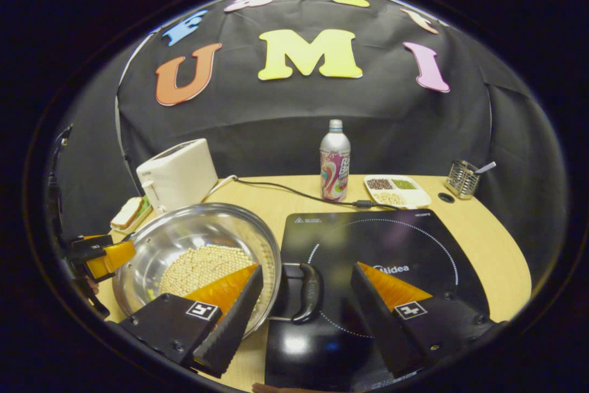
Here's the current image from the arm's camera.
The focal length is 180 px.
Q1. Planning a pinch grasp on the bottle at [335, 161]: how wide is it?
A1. 6.2 cm.

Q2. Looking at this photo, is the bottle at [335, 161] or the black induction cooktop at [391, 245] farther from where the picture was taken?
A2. The bottle.

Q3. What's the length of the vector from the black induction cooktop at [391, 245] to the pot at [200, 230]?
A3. 30.2 cm.

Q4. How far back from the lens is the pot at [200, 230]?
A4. 26.0 cm.

